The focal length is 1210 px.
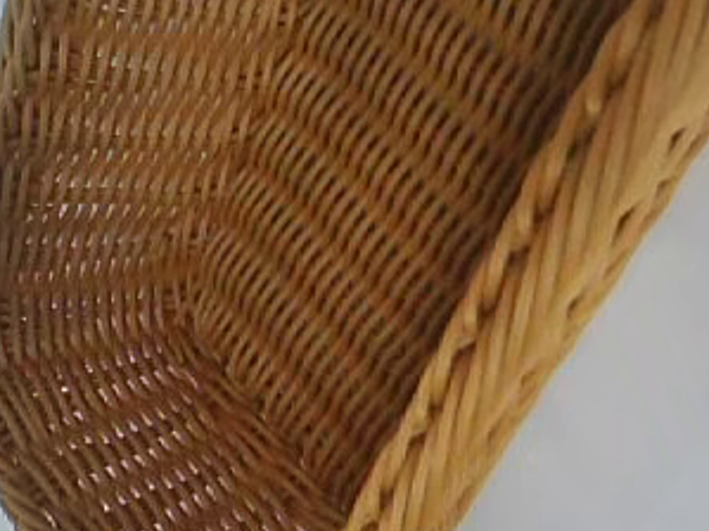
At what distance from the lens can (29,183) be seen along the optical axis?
35.5 centimetres

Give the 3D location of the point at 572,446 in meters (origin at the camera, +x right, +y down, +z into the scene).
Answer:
(0.055, 0.046, 0.310)

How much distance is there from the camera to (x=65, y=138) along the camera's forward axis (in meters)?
0.354

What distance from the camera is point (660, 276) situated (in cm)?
28.9

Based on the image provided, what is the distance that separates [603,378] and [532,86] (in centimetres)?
7.5

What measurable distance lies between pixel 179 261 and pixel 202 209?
0.89 inches

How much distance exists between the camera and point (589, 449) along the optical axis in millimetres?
307

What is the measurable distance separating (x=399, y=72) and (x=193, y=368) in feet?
0.413

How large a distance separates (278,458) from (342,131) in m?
0.104

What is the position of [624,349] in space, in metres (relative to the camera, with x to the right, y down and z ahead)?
(0.065, 0.020, 0.297)

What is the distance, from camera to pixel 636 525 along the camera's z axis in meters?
0.299

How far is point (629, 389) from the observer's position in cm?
29.7

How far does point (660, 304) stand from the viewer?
0.290m

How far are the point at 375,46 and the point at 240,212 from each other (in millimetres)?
77

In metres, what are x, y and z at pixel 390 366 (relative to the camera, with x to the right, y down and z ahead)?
(0.010, 0.029, 0.347)

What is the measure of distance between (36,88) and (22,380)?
0.089m

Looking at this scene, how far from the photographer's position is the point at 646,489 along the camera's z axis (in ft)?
0.972

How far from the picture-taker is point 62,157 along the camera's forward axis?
0.357m
